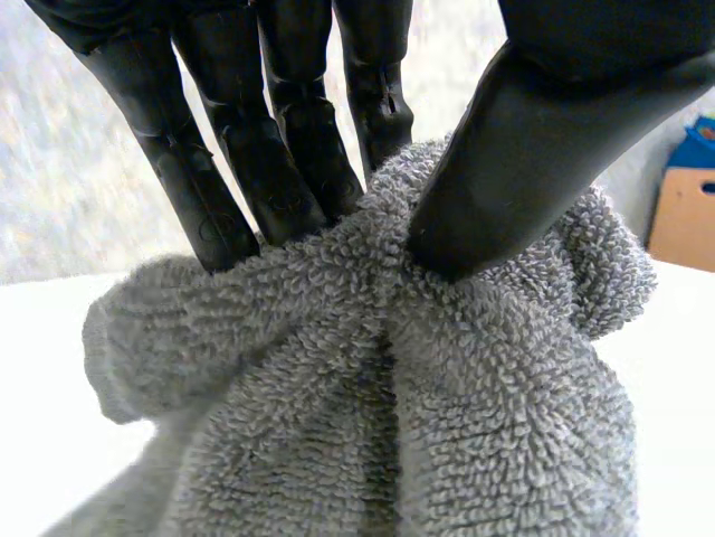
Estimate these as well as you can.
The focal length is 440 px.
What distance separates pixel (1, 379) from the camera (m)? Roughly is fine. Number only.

0.37

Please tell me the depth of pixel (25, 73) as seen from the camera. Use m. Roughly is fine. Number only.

0.51

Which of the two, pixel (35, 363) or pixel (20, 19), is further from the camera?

pixel (20, 19)

